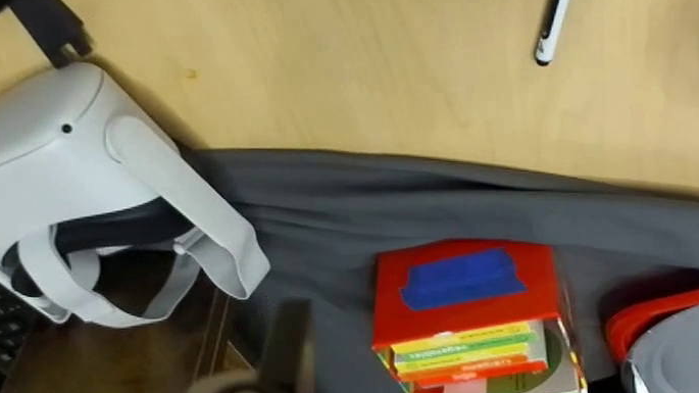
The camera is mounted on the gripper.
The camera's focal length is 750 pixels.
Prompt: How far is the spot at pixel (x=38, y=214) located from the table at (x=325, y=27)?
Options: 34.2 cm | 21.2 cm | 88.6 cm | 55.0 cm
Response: 21.2 cm

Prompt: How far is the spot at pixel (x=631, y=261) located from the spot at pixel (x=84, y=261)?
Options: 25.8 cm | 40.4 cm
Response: 40.4 cm

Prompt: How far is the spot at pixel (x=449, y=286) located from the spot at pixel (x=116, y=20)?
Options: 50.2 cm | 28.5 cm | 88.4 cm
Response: 28.5 cm

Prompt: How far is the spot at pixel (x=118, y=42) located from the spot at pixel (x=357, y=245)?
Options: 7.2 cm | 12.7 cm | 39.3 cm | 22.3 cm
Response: 22.3 cm

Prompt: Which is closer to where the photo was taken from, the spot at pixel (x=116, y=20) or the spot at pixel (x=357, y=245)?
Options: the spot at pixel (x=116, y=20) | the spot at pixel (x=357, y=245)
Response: the spot at pixel (x=116, y=20)

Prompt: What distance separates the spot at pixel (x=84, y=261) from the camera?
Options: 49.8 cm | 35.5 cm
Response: 49.8 cm

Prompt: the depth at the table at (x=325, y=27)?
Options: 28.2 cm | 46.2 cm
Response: 46.2 cm

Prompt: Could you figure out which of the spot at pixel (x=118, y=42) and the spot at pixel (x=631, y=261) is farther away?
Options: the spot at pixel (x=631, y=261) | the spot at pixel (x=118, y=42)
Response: the spot at pixel (x=631, y=261)

